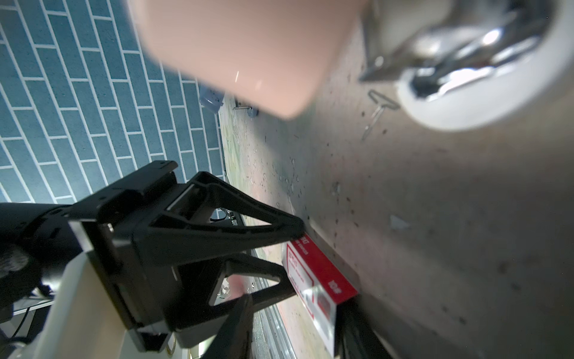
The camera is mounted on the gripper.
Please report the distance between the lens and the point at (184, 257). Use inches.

Roughly 3.7 inches from the viewpoint.

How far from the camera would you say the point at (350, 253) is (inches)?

The camera is 3.3 inches from the point at (350, 253).

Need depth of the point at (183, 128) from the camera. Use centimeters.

Depth: 62.6 centimeters.

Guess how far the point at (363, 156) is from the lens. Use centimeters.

Estimated at 6.9 centimeters.

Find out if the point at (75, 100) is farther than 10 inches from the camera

Yes.

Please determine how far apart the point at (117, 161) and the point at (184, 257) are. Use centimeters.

About 68.0 centimeters apart.

